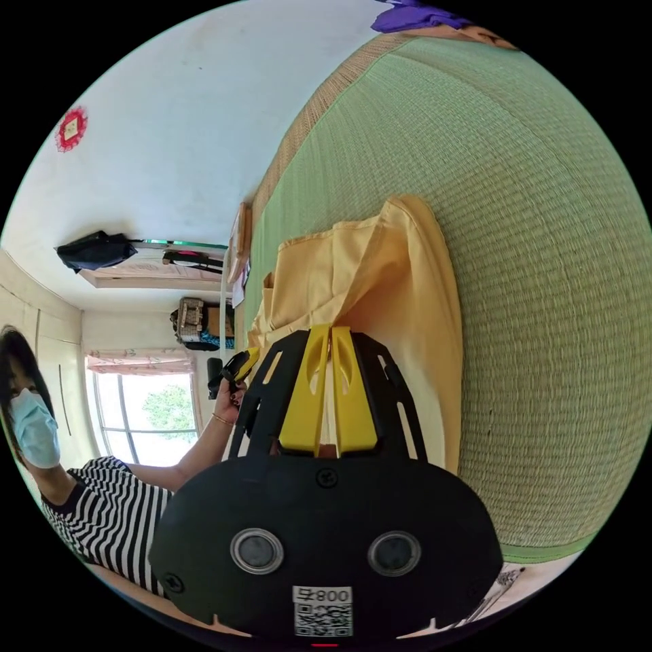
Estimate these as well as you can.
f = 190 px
**Question:** Say the depth of the point at x=208, y=349. Tell me briefly.
**Answer:** It's about 2.36m away.

**Question:** What distance is the point at x=170, y=413 from the camera at? Tell me briefly.
**Answer:** The depth is 2.20m.

**Question:** what is distance of the point at x=436, y=296 to the camera
Tell me briefly.
**Answer:** Estimated at 0.11m.

**Question:** which one closer to camera, the point at x=433, y=327 or the point at x=170, y=367? Tell me briefly.
**Answer:** The closer one is the point at x=433, y=327.

**Question:** What's the camera's distance to the point at x=185, y=324? Tell me briefly.
**Answer:** Estimated at 1.84m.

**Question:** please estimate depth for the point at x=174, y=281
Tell me briefly.
**Answer:** 1.60m.

**Question:** Distance of the point at x=170, y=413 relative to the point at x=433, y=327? Tell me briefly.
**Answer:** That's roughly 3.52m.

